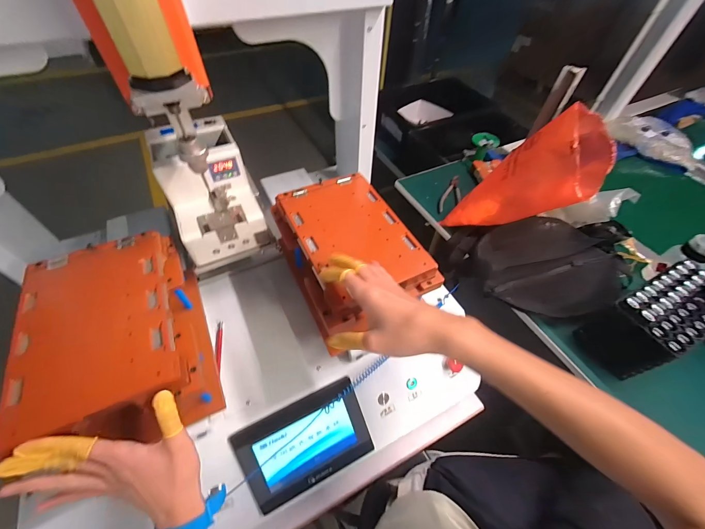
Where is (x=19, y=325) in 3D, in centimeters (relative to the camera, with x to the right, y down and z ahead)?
(-39.5, 7.2, 35.8)

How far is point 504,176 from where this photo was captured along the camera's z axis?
1.943 ft

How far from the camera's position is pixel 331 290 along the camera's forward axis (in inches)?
15.87

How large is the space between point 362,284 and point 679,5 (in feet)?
3.768

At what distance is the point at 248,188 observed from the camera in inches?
20.83

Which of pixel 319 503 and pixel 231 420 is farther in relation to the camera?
pixel 319 503

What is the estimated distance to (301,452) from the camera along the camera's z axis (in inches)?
19.15

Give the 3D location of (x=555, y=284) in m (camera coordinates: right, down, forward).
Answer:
(0.403, 0.040, 0.597)

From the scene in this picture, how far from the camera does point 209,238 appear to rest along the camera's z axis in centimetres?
48.2

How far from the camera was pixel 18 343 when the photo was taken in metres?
0.344

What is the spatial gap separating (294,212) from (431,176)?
444mm

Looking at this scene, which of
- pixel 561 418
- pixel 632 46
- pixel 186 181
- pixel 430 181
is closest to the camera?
pixel 561 418

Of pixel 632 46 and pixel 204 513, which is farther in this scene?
pixel 632 46

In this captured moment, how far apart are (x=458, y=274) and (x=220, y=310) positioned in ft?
1.699

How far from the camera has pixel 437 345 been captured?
28.3cm

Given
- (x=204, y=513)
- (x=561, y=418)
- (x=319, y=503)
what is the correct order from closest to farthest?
(x=561, y=418)
(x=204, y=513)
(x=319, y=503)

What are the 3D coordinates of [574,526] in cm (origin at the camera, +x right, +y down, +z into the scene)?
(34.4, 40.7, 46.8)

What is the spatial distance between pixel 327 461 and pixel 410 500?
0.503ft

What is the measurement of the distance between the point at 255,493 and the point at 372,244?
0.419m

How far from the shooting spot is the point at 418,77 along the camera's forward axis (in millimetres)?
1689

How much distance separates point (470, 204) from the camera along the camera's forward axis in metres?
0.662

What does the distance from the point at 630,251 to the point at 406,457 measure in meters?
0.672
